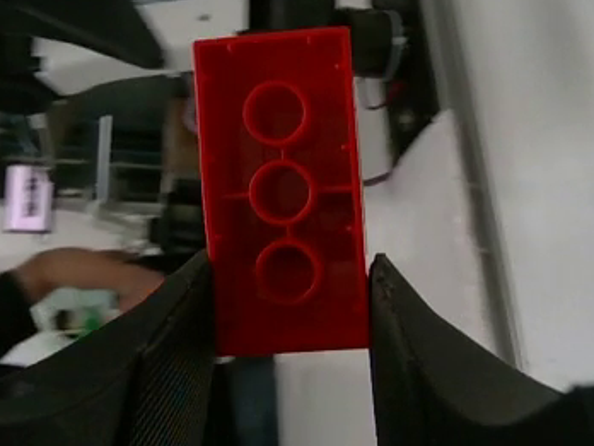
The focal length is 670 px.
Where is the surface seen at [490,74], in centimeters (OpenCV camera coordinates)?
(14.0, -10.7, 47.2)

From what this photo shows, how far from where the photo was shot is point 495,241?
1.505ft

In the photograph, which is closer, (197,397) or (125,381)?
(125,381)

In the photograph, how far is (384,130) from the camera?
65.4 cm

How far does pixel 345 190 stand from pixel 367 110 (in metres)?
0.590

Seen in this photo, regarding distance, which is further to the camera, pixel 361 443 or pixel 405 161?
pixel 361 443

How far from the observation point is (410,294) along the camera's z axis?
0.115m

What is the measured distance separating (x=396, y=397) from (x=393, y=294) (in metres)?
0.028

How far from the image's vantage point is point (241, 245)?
0.132 m

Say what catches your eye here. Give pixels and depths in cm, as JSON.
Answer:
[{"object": "red plastic brick", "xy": [282, 197], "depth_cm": 13.0}]

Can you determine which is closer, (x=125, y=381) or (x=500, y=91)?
(x=125, y=381)

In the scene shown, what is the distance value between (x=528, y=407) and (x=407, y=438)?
17mm

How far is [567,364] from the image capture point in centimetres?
37.8

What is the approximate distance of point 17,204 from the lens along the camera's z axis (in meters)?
4.078

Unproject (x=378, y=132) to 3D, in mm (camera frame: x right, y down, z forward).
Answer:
(83, -92, 675)

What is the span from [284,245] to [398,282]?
0.074 ft

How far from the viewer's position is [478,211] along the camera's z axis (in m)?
0.486

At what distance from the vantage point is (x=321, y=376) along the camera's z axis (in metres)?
0.840
